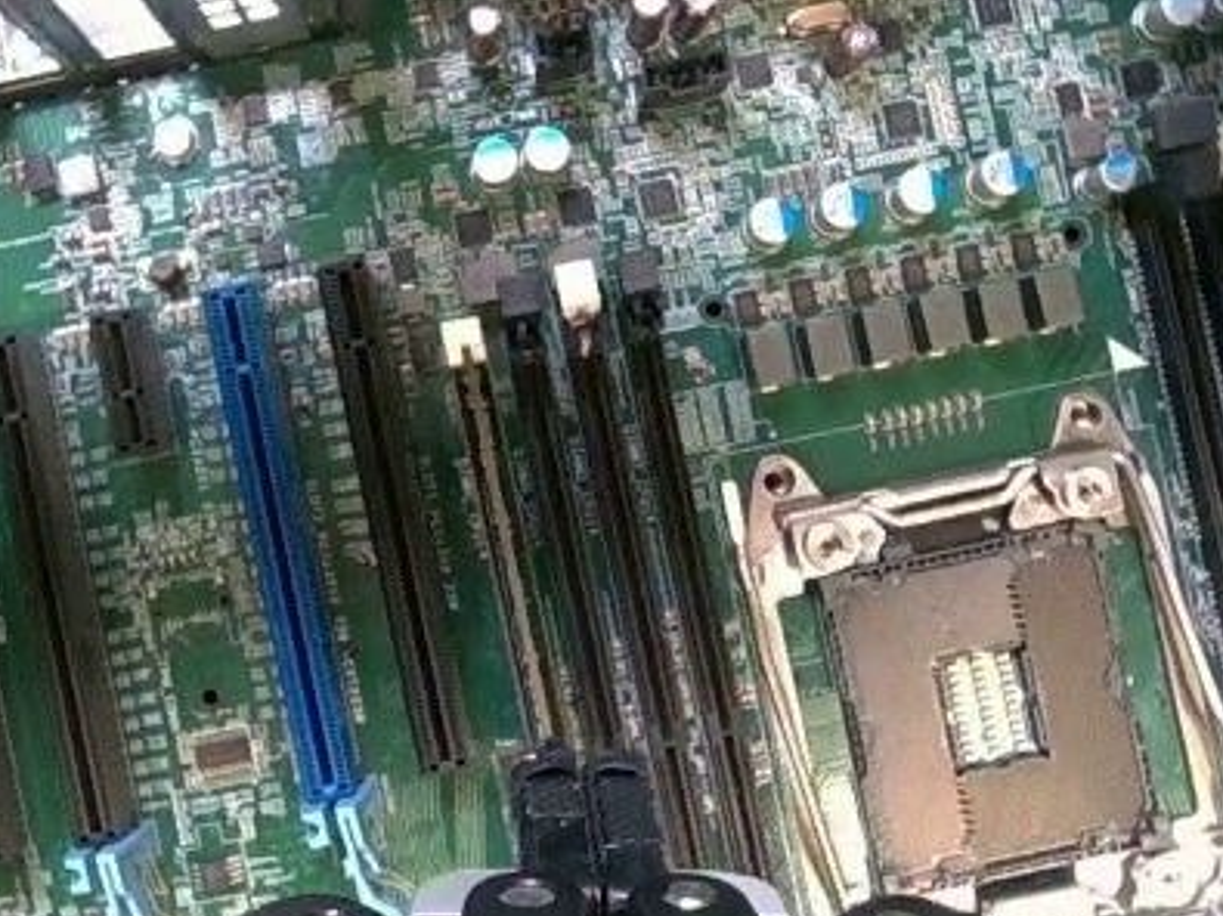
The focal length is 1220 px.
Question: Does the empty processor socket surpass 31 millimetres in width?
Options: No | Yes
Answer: Yes

